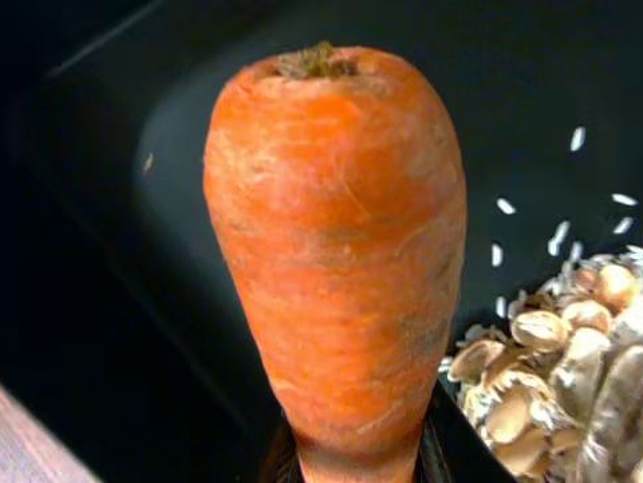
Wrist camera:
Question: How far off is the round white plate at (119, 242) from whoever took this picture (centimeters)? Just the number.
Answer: no round white plate in view

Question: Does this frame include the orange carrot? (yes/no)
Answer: yes

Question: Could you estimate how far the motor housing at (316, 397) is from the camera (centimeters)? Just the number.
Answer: not in view

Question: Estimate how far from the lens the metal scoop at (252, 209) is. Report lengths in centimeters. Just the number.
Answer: metal scoop not found

